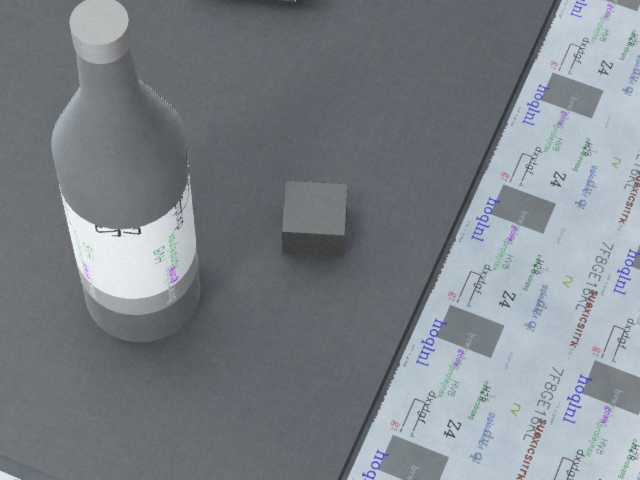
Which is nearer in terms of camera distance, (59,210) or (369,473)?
(59,210)

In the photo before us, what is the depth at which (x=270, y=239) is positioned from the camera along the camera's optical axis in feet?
3.921

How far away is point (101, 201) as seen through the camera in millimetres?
999

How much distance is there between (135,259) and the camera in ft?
3.472

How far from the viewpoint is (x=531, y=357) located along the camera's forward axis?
6.444 ft

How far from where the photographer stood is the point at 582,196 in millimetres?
2064

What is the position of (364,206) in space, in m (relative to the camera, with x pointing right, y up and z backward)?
(0.030, 0.023, -1.208)

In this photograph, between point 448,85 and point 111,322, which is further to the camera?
point 448,85

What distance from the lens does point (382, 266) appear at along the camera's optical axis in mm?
1186

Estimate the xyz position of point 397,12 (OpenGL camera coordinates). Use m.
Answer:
(0.056, 0.164, -1.286)

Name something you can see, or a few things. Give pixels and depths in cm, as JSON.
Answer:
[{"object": "bottle", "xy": [125, 186], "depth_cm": 99.0}]

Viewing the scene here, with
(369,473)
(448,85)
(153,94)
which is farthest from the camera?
(369,473)

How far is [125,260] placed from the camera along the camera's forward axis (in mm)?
1058

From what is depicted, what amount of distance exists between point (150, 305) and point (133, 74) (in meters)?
0.211

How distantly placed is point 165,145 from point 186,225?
8.9 centimetres

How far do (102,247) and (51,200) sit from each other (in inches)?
6.70

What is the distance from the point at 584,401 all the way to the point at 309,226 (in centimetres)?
84.9

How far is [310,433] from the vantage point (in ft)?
3.700
